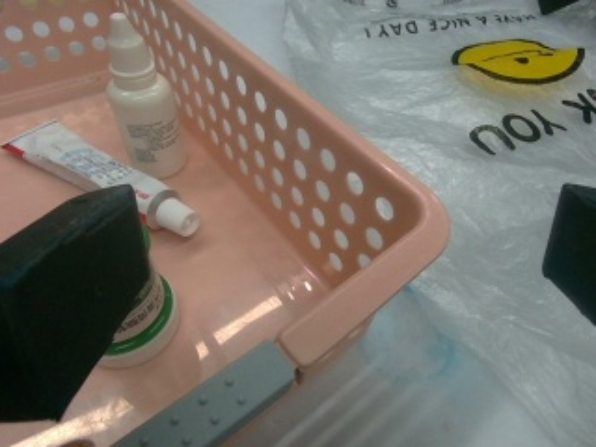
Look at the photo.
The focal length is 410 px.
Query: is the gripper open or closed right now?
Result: it's open
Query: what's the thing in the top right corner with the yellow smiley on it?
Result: a clear plastic bag
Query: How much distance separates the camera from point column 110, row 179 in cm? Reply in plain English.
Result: The z-distance from the camera to point column 110, row 179 is 21.1 cm.
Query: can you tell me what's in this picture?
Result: a pink plastic basket holding a white squeeze bottle, a white and red tube and a round green and white container, with a clear plastic smiley bag beside it and dark gripper fingers at the edges.
